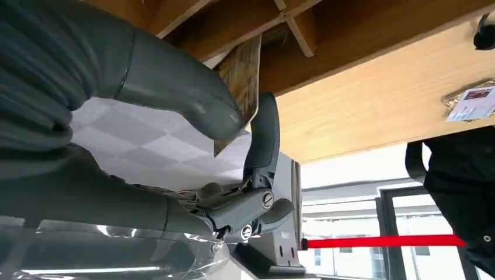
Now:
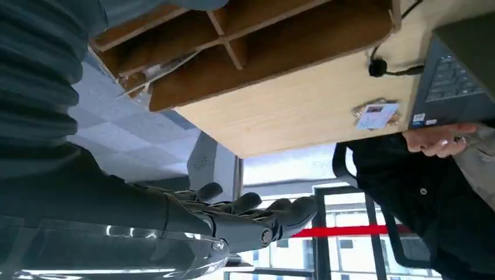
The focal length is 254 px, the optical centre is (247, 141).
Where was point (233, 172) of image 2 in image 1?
[290, 178]
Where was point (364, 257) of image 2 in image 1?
[447, 266]
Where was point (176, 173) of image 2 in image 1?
[232, 179]
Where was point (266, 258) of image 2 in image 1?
[329, 265]
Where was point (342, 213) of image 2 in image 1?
[415, 216]
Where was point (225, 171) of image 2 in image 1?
[282, 178]
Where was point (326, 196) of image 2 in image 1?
[394, 198]
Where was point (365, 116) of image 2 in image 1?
[462, 104]
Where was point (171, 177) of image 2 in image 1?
[228, 183]
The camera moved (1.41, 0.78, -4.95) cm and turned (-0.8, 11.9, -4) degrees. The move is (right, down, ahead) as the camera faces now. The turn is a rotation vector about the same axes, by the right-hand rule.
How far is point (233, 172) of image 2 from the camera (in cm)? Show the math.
Match in image 1: (290, 178)
Lens distortion: small
Without the rotation = (290, 178) rotated by (0.8, -11.9, 4) degrees = (234, 175)
Disparity in y = 175 − 172 = 3 px, too small to triangulate
Depth ≈ 153.6 cm
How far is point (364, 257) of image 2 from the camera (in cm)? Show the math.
Match in image 1: (447, 266)
Lens distortion: small
Without the rotation = (447, 266) rotated by (0.8, -11.9, 4) degrees = (364, 257)
Disparity in x = 364 − 364 = 0 px, too small to triangulate
Depth ≈ 320.9 cm
